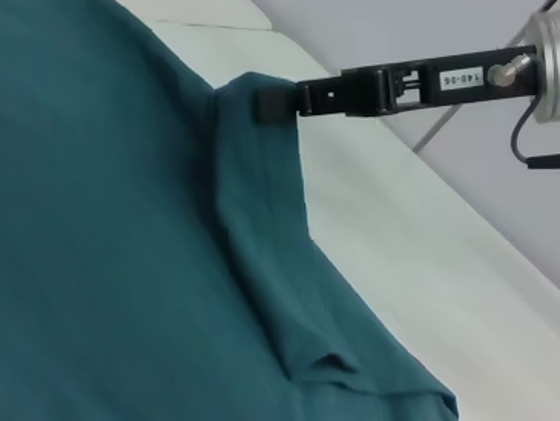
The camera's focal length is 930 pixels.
Q1. What is the true 3D distance from point [468, 94] to point [457, 86]? Use a full sentence.
A1. Going straight from point [468, 94] to point [457, 86] covers 7 mm.

Q2. What is the true 3D distance from point [115, 235] to point [135, 406]? Use a full sentence.
A2. Going straight from point [115, 235] to point [135, 406] covers 108 mm.

Q3. What is the true 3D distance from point [316, 140] to point [258, 17]? Use a full sentence.
A3. Going straight from point [316, 140] to point [258, 17] covers 207 mm.

Q4. Estimate the camera's range to point [9, 401]. Use a full sentence.
A4. Looking through the camera, point [9, 401] is about 328 mm away.

Q5. Can you see whether point [135, 406] or point [468, 94] is farther from the camera? Use a full sentence.
A5. Between point [135, 406] and point [468, 94], the greater distance from the camera belongs to point [468, 94].

Q6. Is it the case that point [258, 17] is closer to the camera than point [316, 140]? Write 1 for yes and 0 for no.
A6. 0

Q7. What depth does the camera see point [115, 235] at? Use a full sentence.
A7. The range from the camera to point [115, 235] is 451 mm.

Q8. Find the depth of point [457, 86]. Use a full sentence.
A8. Point [457, 86] sits 499 mm from the camera.

